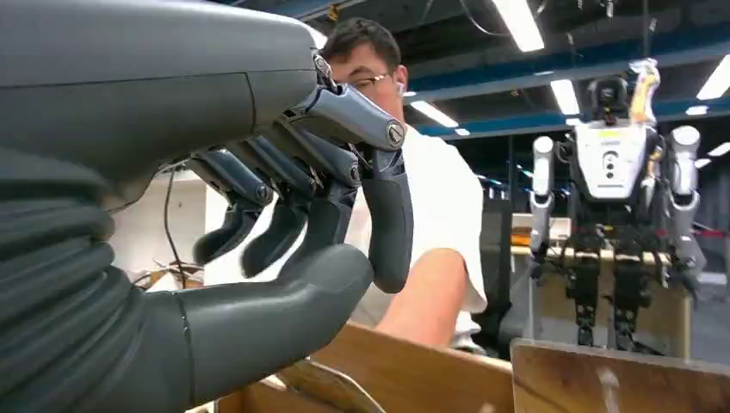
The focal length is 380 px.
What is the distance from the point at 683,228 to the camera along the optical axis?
1560 millimetres

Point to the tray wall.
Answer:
[405,375]

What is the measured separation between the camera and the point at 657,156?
160.7 centimetres

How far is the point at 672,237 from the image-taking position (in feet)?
5.262

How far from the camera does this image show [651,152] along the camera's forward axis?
159.1cm

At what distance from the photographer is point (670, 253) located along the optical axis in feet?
5.418

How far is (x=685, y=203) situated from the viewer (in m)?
1.525

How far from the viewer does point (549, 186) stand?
184.9 centimetres

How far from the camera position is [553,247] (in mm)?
1911
